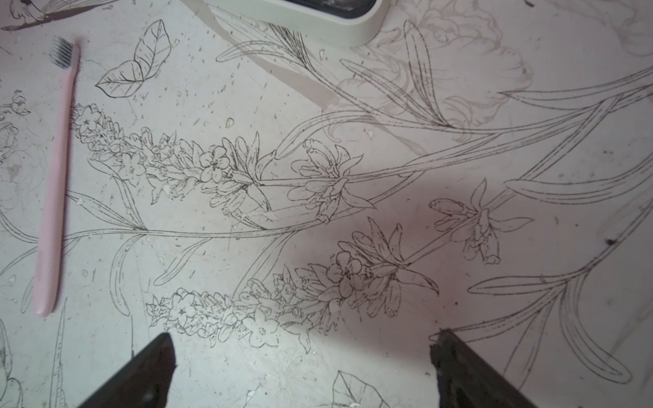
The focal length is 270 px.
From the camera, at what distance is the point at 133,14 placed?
0.184m

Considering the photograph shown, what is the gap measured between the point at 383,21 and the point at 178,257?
183 mm

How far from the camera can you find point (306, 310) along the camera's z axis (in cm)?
15.3

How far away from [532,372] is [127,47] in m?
0.303

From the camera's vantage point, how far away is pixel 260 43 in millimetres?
170

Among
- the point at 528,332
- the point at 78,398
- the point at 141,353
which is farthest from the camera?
the point at 78,398

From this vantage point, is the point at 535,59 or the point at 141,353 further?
the point at 535,59

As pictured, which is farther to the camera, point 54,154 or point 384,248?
point 54,154

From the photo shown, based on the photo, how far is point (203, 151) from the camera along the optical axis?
0.553 feet

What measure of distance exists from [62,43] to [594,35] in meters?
0.326

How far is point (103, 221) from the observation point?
0.570 ft

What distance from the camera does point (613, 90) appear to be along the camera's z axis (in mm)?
145

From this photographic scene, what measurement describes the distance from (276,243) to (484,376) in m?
0.109

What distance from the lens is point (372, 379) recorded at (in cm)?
14.7

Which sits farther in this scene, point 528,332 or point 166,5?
point 166,5

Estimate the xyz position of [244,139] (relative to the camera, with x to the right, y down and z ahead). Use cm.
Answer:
(-5.2, -3.8, 16.6)

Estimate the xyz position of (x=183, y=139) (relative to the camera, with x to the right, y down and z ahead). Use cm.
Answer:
(-9.5, -4.0, 17.1)

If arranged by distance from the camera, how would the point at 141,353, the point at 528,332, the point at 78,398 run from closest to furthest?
the point at 141,353 < the point at 528,332 < the point at 78,398

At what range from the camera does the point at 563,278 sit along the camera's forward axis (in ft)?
0.462

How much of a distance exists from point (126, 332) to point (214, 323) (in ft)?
0.201

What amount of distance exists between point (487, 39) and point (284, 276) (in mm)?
165

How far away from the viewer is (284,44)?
0.168 metres

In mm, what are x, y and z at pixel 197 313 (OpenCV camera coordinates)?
(-78, 61, 160)
